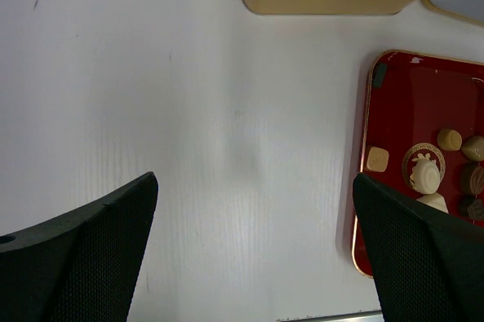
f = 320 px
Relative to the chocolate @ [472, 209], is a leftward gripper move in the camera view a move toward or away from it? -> away from
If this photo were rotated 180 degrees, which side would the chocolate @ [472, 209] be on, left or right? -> left
